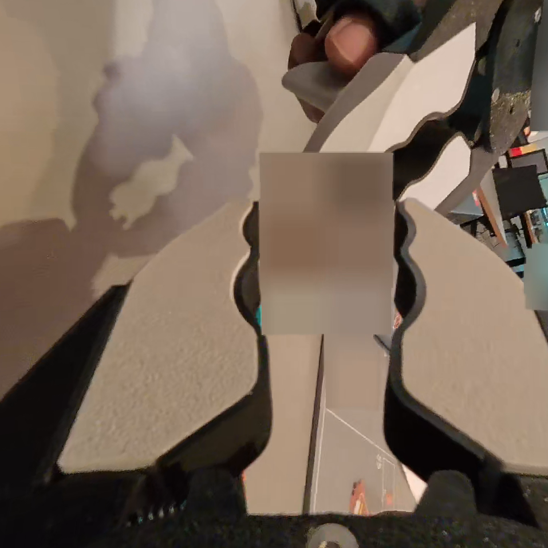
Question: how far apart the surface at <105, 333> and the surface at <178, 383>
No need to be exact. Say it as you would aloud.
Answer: two centimetres

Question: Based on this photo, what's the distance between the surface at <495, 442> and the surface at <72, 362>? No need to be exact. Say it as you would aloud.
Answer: seven centimetres

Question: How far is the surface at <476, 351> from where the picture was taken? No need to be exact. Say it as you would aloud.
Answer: eight centimetres

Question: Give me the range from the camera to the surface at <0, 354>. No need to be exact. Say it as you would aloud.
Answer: seventeen centimetres

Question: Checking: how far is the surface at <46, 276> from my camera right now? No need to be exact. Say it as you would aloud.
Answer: nineteen centimetres

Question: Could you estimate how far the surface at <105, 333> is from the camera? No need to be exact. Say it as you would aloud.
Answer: nine centimetres

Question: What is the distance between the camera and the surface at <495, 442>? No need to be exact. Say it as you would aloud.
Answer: six centimetres

